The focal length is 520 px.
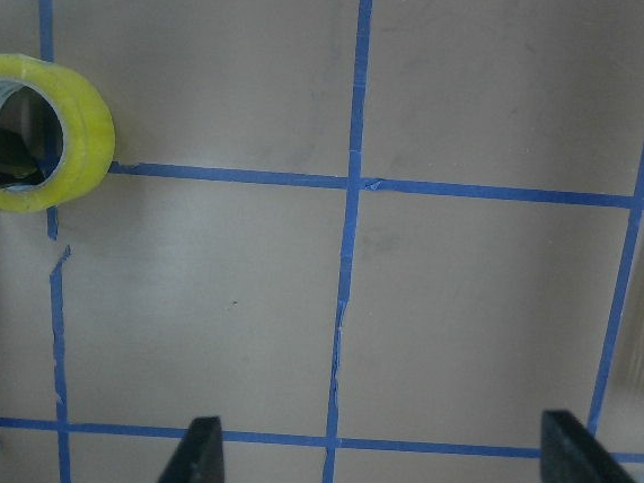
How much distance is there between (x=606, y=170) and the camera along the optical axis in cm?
41.9

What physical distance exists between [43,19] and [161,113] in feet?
0.366

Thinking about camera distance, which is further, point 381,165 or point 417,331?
point 417,331

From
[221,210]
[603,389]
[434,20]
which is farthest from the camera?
[603,389]

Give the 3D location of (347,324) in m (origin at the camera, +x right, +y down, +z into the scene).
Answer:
(0.023, 0.073, 0.457)

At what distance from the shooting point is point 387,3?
15.48 inches

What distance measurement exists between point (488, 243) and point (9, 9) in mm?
422

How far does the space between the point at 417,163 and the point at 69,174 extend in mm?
264

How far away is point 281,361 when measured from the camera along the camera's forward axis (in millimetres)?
468

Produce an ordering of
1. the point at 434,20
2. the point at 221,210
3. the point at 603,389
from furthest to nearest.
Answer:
1. the point at 603,389
2. the point at 221,210
3. the point at 434,20

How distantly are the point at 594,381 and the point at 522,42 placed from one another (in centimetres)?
30.5

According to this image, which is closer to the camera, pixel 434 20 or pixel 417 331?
pixel 434 20

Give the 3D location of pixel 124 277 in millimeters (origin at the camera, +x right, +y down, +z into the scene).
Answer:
(-168, 30, 453)

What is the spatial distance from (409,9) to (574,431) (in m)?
0.348

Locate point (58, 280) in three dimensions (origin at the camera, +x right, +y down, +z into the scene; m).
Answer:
(-0.225, 0.033, 0.455)

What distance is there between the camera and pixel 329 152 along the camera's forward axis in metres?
0.422

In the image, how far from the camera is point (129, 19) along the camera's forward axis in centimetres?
40.3

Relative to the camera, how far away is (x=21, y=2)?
403 mm

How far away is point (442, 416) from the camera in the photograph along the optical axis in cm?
47.7

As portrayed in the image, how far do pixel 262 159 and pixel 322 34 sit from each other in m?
0.108

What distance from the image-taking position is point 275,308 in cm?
45.6

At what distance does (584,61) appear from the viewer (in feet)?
1.308

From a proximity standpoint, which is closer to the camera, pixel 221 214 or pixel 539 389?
pixel 221 214
